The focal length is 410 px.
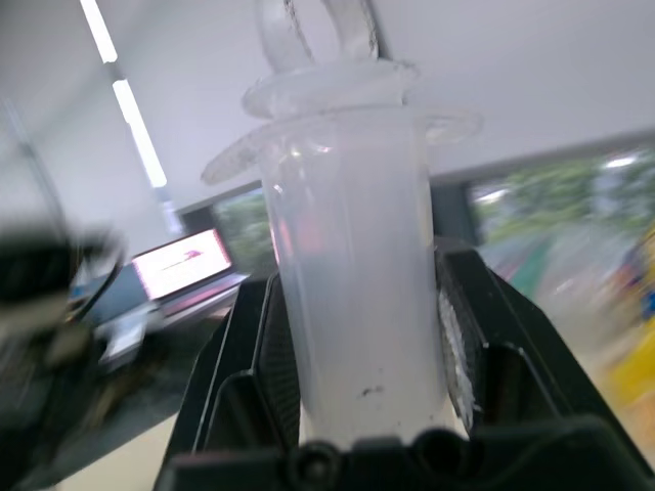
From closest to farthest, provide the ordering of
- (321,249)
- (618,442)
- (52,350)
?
(618,442), (321,249), (52,350)

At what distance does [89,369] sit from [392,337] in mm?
181

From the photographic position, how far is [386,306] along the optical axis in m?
0.08

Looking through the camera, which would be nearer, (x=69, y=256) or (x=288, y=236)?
(x=288, y=236)

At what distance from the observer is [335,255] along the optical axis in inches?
2.96

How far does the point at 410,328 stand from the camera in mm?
80

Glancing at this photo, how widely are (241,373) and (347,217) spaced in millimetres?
33

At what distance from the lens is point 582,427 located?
5.5 centimetres

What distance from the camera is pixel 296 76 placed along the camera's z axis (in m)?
0.07

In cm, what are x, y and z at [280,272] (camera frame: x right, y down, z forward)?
(-0.8, 0.6, 8.2)

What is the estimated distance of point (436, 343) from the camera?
8.3 cm

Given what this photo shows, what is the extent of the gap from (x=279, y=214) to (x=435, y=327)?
3.9 cm

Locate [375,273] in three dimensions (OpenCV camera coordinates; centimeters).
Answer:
(1.0, 0.5, 7.6)

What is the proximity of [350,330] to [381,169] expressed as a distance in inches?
1.23

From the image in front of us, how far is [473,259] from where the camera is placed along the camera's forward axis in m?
0.08

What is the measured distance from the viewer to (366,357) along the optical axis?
7.9cm

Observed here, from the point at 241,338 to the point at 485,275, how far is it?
0.04 meters

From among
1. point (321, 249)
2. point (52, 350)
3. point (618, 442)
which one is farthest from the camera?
point (52, 350)

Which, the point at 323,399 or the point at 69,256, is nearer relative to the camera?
the point at 323,399

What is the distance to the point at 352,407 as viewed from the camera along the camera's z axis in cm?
8.1

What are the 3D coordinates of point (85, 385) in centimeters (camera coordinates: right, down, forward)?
(-11.6, 6.8, 19.4)
